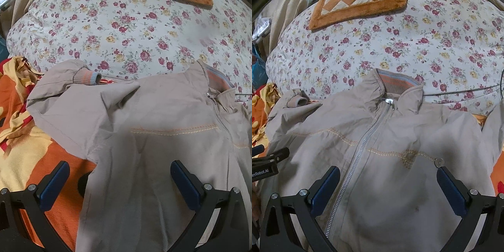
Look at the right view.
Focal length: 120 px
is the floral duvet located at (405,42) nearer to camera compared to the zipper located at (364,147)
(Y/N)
N
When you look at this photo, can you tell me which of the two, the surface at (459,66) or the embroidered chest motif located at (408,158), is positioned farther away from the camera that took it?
The surface at (459,66) is further away.
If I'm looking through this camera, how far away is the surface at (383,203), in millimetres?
Roughly 108 mm from the viewpoint.
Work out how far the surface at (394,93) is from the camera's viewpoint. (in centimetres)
29.9 cm, roughly.
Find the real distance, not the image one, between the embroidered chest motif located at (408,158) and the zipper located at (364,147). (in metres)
Roughly 0.068 m.
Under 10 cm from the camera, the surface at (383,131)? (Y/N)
N
